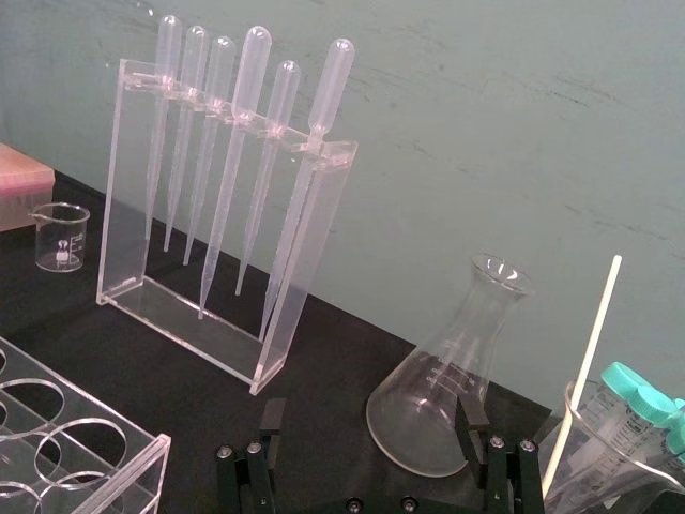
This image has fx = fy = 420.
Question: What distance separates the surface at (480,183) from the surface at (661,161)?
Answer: 0.219 meters

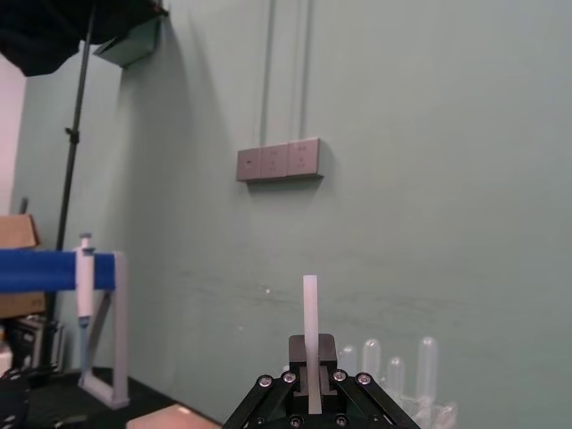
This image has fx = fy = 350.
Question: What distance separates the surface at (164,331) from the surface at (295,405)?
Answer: 1.111 meters

